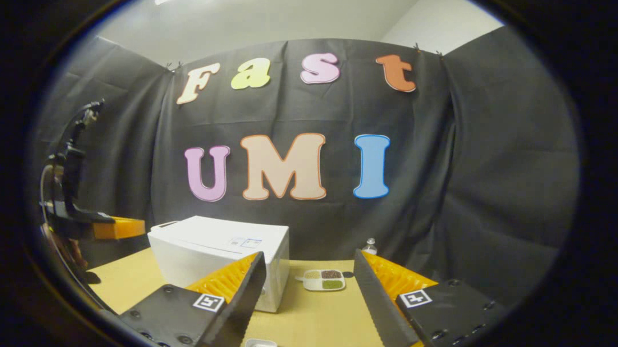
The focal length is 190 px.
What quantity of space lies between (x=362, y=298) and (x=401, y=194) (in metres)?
0.510

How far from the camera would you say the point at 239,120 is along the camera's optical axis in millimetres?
789

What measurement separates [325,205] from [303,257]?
0.306m

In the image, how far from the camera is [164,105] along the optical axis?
0.826 metres

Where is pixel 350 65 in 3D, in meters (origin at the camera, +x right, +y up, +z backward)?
(0.207, 0.606, -0.737)

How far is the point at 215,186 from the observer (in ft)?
2.613

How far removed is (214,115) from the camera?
0.799m

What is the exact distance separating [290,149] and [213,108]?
1.625 feet

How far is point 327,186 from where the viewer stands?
754mm

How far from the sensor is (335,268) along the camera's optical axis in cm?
68.2

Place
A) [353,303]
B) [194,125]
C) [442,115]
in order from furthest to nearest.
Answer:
[194,125], [442,115], [353,303]

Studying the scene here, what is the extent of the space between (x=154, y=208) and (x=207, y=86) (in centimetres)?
89.5

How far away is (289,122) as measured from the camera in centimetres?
76.6

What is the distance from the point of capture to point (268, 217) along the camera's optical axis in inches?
30.58

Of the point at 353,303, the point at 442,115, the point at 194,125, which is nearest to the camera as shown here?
the point at 353,303

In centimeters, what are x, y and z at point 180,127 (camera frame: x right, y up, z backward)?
(-71.3, 29.5, -80.8)

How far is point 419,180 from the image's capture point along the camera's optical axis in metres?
0.696

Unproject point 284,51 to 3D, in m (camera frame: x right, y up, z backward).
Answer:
(-0.129, 0.761, -0.786)

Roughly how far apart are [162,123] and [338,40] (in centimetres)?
118.2

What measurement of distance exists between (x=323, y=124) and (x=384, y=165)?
326mm

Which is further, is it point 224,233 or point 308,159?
point 308,159

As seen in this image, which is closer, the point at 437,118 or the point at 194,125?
the point at 437,118
